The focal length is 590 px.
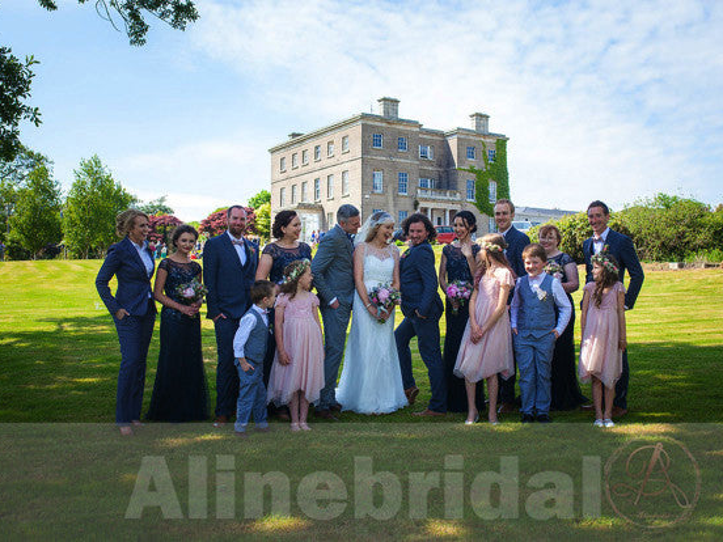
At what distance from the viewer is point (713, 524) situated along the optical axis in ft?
11.2

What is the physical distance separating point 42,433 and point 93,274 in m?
28.8

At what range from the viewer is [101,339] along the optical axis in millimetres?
12782

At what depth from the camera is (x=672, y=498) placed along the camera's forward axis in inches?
152

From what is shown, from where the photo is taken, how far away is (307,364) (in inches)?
231

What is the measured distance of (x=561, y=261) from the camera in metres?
6.57

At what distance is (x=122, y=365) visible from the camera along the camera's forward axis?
5.88m

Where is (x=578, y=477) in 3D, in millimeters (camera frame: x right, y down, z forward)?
(1575, 1498, 4209)

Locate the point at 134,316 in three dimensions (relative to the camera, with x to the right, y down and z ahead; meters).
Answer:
(-2.24, 0.45, 5.84)

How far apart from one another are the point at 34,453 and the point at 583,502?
4312 millimetres

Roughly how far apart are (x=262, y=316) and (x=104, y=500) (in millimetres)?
2208

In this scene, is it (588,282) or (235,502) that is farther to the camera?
(588,282)

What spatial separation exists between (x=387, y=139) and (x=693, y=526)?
53.0 meters

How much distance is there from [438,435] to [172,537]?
107 inches

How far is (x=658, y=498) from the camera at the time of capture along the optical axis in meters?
3.85

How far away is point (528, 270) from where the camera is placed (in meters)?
6.18

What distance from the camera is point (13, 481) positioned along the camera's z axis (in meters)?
4.26

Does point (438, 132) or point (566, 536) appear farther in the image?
point (438, 132)

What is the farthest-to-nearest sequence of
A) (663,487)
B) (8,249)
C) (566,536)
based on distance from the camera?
(8,249) → (663,487) → (566,536)

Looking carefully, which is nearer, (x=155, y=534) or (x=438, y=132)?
(x=155, y=534)

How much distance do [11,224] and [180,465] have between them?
5520cm

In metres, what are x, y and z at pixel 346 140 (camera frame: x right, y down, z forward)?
(-1.40, -12.30, 55.24)

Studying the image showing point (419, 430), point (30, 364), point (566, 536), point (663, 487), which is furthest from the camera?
point (30, 364)
